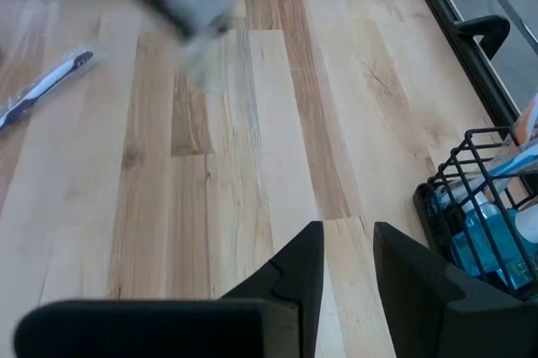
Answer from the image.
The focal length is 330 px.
[INFO] sideways offset of the toothbrush near (70, 67) from fingertips: 27.3 centimeters to the left
[INFO] vertical end effector jog to the toothbrush near (70, 67) in wrist frame: 4.7 centimeters up
